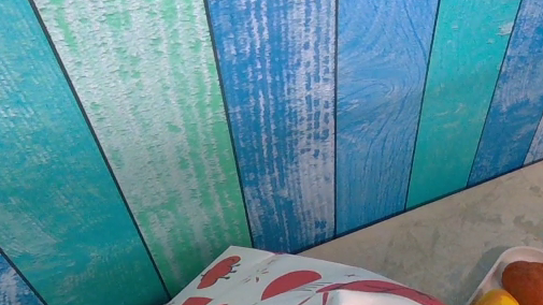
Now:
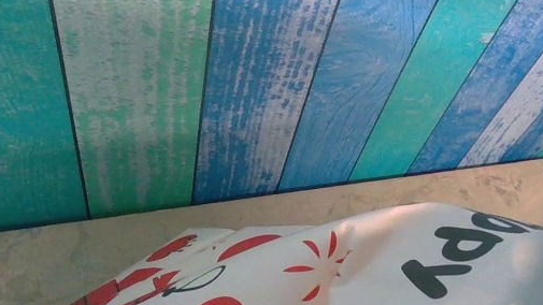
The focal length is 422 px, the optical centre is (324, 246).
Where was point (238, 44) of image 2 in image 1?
[254, 115]
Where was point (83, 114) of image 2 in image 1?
[141, 213]
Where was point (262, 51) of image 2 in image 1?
[279, 114]
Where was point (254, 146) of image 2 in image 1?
[299, 200]
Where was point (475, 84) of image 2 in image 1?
[512, 77]
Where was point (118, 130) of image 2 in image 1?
[174, 218]
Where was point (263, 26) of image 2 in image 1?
[273, 92]
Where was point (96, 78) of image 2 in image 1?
[143, 180]
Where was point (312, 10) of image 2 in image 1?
[313, 63]
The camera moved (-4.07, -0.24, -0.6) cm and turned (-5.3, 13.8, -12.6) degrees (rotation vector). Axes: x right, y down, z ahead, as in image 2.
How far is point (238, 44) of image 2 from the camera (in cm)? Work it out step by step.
In image 1: (254, 115)
Lens distortion: small
With the camera's turn undone = (254, 115) rotated by (5.3, -13.8, 12.6) degrees = (178, 35)
Parallax in x = 178 − 238 = -60 px
Pixels from centre = 178 − 324 = -146 px
Depth = (focal length × move right − pixels from centre × move ahead) / parallax = (422 × (-4.07) − (-146) × (-0.6)) / (-60) = (-1717.54 − 87.6) / (-60) = -1805.14 / (-60) = 30.1 cm
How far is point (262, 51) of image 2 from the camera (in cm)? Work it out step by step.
In image 1: (279, 114)
Lens distortion: small
With the camera's turn undone = (279, 114) rotated by (5.3, -13.8, 12.6) degrees = (207, 43)
Parallax in x = 207 − 262 = -55 px
Pixels from centre = 207 − 324 = -117 px
Depth = (focal length × move right − pixels from centre × move ahead) / parallax = (422 × (-4.07) − (-117) × (-0.6)) / (-55) = (-1717.54 − 70.2) / (-55) = -1787.74 / (-55) = 32.5 cm
